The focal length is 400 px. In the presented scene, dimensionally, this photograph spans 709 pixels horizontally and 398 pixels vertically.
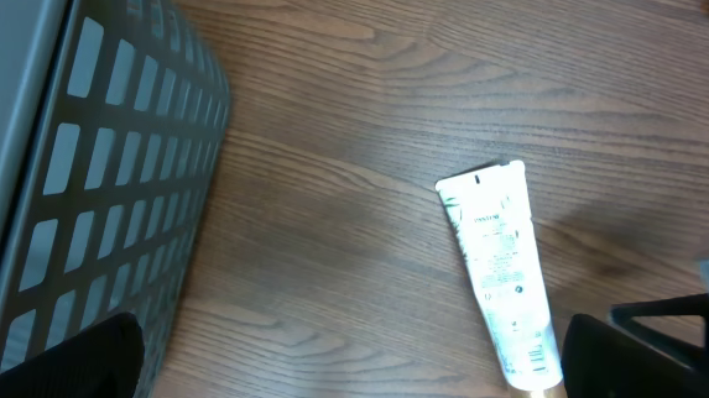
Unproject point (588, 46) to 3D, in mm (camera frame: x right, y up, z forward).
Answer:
(208, 136, 357)

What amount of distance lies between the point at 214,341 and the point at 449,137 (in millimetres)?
297

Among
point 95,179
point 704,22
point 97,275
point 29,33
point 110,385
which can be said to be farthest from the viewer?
point 704,22

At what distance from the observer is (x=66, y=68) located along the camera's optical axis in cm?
12.5

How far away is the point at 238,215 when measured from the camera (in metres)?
0.378

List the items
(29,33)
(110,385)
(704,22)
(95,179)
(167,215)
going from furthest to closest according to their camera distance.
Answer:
(704,22) > (167,215) > (95,179) > (29,33) > (110,385)

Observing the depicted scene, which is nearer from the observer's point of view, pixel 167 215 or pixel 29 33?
pixel 29 33

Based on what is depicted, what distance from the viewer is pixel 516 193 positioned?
333mm

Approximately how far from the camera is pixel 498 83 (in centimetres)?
36.1

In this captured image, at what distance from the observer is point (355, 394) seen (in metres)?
0.389

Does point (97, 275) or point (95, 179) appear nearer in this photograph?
point (95, 179)

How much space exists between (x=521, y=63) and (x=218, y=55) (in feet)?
0.904

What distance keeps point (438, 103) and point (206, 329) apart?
0.309 metres

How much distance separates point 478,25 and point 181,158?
0.908ft

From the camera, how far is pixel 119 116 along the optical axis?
0.548ft

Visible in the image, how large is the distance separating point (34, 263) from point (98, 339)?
0.088 m

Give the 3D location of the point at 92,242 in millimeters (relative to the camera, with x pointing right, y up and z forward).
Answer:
(-117, -20, 175)

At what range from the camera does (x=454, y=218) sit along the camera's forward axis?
35.7cm

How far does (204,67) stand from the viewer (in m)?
0.259

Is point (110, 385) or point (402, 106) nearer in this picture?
point (110, 385)

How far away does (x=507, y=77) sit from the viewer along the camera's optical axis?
36.1cm

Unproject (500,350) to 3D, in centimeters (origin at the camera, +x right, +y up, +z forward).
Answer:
(12.6, -13.0, 34.8)

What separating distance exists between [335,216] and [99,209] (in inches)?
8.81
